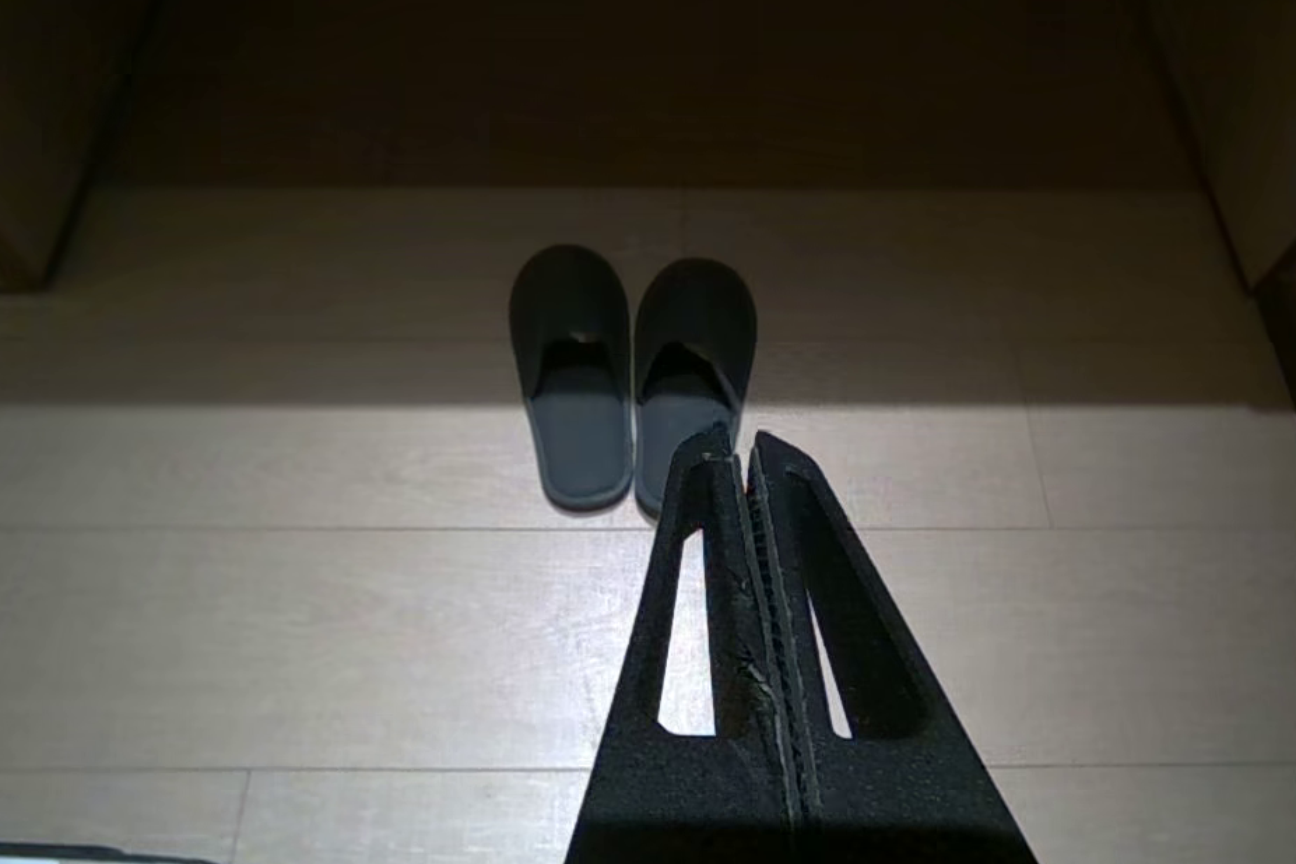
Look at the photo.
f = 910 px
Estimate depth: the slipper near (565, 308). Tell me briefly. Maybe 32.1 inches.
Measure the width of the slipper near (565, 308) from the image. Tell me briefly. 3.8 inches, roughly.
